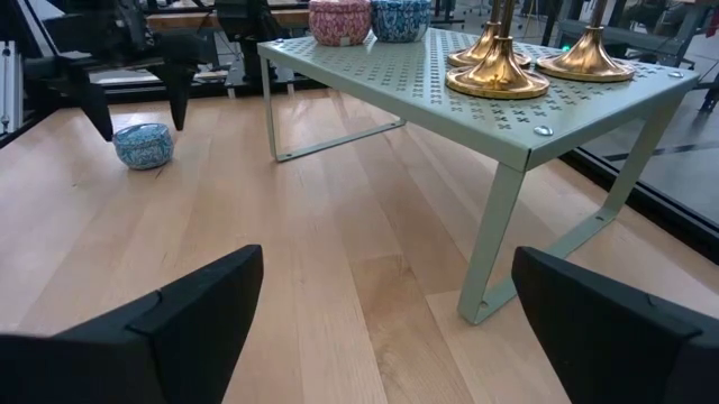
> closer to the fingers: the pink tin near (338,17) or the small blue patterned tin near (143,140)
the pink tin
